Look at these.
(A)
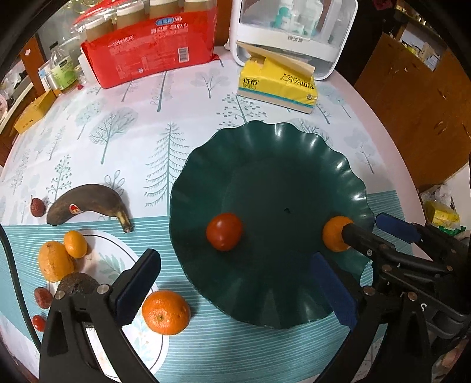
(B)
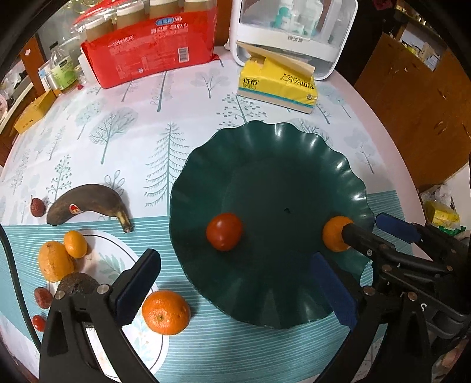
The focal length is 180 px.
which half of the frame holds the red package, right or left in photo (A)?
left
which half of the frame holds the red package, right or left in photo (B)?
left
